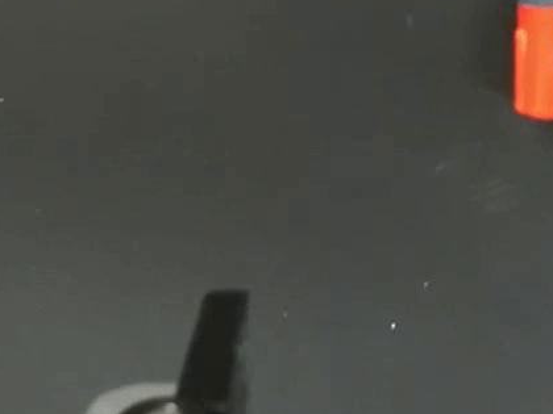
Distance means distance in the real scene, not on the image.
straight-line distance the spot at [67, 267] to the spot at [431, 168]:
0.145 meters
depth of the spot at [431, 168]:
0.321 meters
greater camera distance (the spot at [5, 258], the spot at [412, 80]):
the spot at [5, 258]
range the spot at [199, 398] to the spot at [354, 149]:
0.208 meters
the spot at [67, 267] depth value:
0.373 meters
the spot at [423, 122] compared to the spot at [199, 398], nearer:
the spot at [199, 398]
